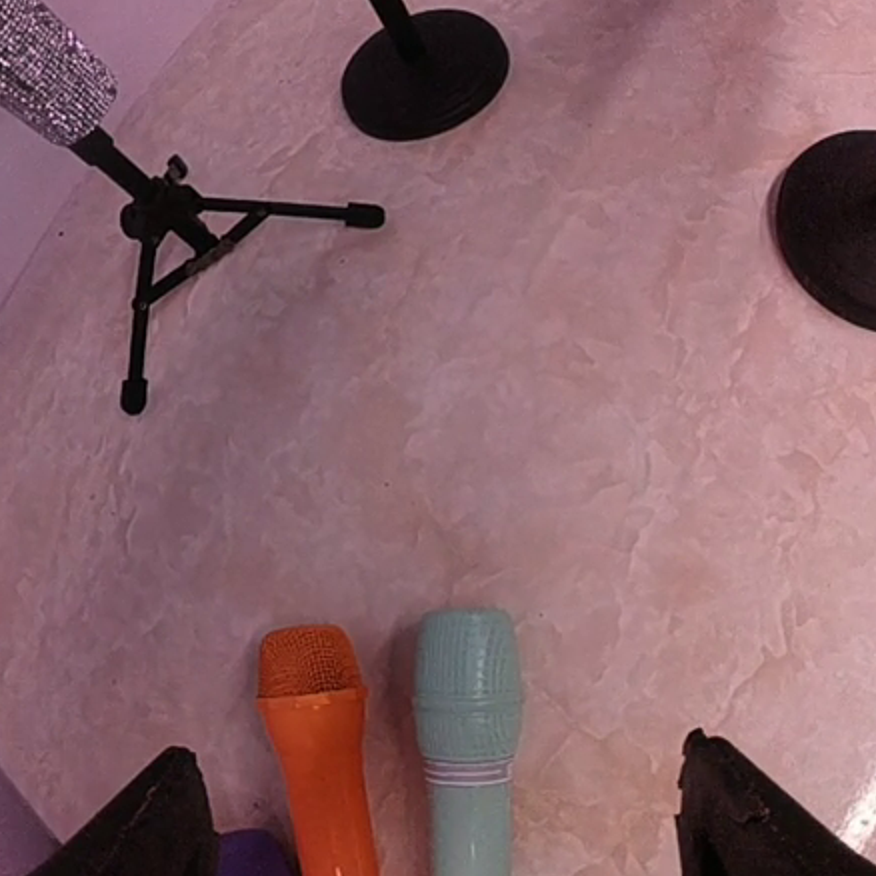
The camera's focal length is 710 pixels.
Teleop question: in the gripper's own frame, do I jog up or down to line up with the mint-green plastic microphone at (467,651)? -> down
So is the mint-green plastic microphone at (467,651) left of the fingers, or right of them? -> right
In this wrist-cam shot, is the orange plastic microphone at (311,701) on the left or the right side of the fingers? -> left
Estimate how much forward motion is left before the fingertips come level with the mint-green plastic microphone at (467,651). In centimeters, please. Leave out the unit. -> 13.7
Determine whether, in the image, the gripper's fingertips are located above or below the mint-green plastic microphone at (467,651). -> below
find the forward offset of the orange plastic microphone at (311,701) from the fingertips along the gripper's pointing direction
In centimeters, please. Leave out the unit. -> 13.4
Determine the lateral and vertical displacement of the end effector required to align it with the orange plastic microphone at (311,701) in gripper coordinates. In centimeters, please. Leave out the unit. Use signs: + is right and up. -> [-5.1, -13.0]
